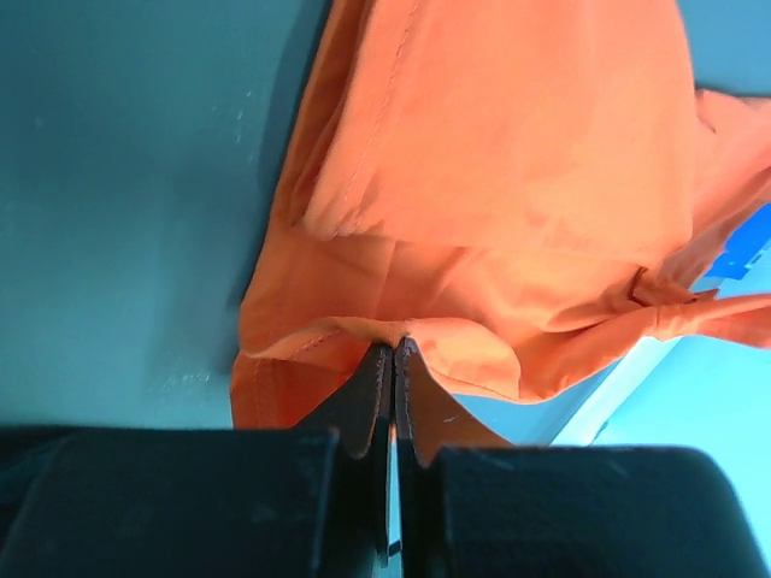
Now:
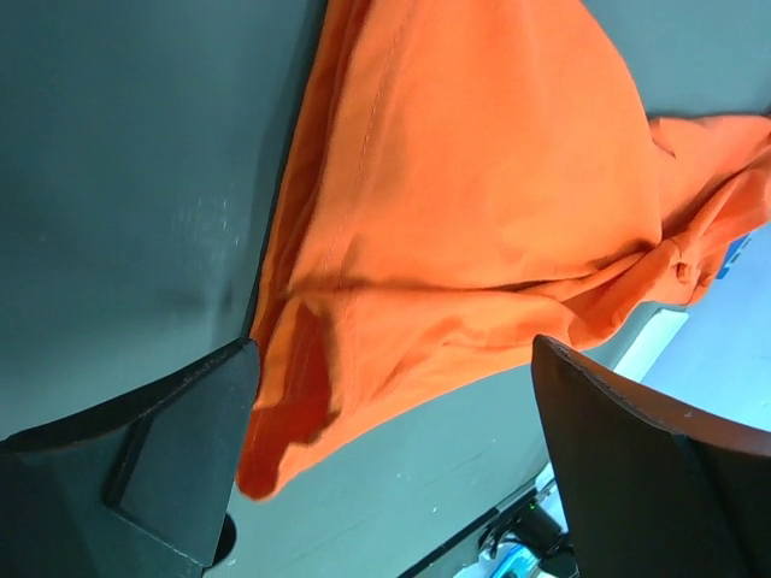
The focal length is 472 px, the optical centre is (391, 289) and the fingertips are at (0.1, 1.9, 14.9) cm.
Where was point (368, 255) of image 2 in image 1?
[389, 193]
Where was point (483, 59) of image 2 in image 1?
out of view
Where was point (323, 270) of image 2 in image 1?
[342, 203]
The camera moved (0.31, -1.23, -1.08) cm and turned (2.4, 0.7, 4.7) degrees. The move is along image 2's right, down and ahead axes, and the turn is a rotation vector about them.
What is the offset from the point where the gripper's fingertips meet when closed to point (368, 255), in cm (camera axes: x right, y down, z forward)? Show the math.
Same point in image 1: (389, 193)
Lens distortion: small
Corrected for the turn = (389, 193) rotated by (-2.4, -0.7, -4.7) degrees = (376, 214)
Disparity in y = 214 - 255 = -41 px
Pixels from centre = 214 - 289 = -75 px
Depth = (focal length * move down - pixels from centre * move ahead) / disparity = (472 * (-1.23) - (-75) * (-1.08)) / (-41) = (-580.56 - 81) / (-41) = -661.56 / (-41) = 16.1 cm
Right of the camera = (x - centre x) * depth / focal length = (368 - 391) * 16.1 / 472 = -0.8 cm
Down from the camera = (y - centre y) * depth / focal length = (255 - 289) * 16.1 / 472 = -1.2 cm
Offset = (right, down, depth) - fingertips = (-0.8, -1.2, 16.1) - (0.1, 1.9, 14.9) = (-0.9, -3.1, 1.2) cm
Between the fingers? no
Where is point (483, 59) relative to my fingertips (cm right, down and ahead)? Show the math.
Same point in image 1: out of view, so can't triangulate
Depth by eye: about 14.8 cm
Right of the camera = (x - centre x) * depth / focal length = (483 - 391) * 14.8 / 472 = 2.9 cm
Down from the camera = (y - centre y) * depth / focal length = (59 - 289) * 14.8 / 472 = -7.2 cm
Offset = (right, down, depth) - fingertips = (2.9, -7.2, 14.8) - (0.1, 1.9, 14.9) = (2.8, -9.1, -0.1) cm
Between the fingers? no
